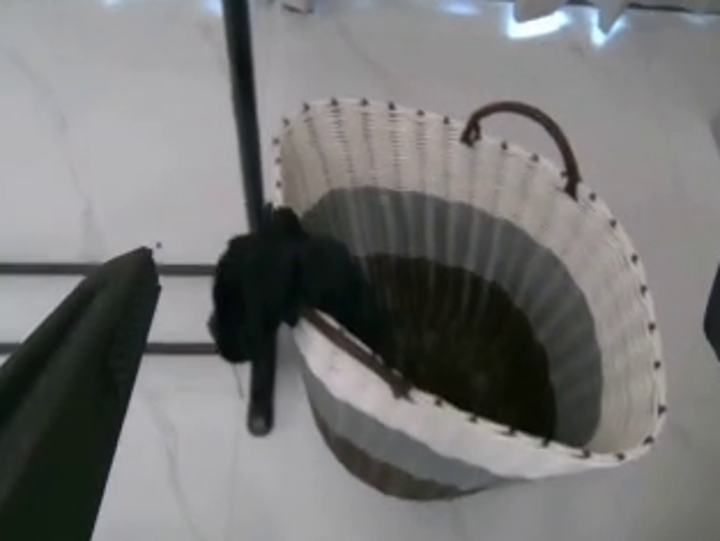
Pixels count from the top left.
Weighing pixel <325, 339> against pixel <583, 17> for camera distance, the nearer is pixel <325, 339>.
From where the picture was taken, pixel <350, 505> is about 1079 mm away.
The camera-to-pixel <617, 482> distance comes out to 1126 mm.
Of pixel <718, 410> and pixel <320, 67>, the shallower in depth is pixel <718, 410>.
